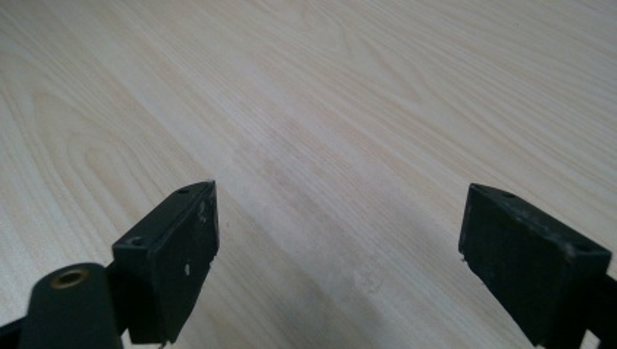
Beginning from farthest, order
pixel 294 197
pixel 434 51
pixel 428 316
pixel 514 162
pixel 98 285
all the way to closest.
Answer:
pixel 434 51
pixel 514 162
pixel 294 197
pixel 428 316
pixel 98 285

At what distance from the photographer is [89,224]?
13.8cm

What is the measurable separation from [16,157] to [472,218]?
19.8 centimetres

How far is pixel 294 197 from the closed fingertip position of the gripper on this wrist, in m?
0.05

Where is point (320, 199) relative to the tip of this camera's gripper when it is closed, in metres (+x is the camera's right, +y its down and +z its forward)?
(-0.002, 0.006, 0.045)

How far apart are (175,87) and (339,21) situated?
0.13 metres

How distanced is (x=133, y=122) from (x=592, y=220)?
252mm

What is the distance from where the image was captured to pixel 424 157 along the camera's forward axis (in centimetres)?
17.8

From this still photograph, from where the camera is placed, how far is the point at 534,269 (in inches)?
2.77

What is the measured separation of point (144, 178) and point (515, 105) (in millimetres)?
230

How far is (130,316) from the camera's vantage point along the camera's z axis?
0.07 meters

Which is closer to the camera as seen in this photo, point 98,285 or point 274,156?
point 98,285

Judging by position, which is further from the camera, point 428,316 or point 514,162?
point 514,162

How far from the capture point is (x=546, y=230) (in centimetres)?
6.9

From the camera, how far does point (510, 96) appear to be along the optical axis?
0.699 feet

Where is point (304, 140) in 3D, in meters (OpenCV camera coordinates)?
(-0.002, -0.019, 0.176)

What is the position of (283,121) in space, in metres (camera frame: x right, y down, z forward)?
(-0.014, -0.030, 0.181)

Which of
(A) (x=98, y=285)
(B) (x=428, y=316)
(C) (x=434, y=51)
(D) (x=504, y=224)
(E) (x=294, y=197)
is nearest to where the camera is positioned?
(A) (x=98, y=285)

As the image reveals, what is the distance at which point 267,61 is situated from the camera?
205 mm

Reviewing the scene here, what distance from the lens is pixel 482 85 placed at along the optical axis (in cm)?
21.7

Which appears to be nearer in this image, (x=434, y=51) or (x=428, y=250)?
(x=428, y=250)

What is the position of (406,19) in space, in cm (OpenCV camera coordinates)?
(7.8, -12.2, 24.8)

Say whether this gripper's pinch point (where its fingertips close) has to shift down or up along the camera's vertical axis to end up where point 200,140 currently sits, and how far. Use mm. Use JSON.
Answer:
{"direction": "up", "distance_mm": 25}

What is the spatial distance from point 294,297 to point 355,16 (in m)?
0.21

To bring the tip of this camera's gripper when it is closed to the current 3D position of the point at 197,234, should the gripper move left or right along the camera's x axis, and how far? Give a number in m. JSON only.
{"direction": "left", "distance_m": 0.038}

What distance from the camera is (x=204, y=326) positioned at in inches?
4.86

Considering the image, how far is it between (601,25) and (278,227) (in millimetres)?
333
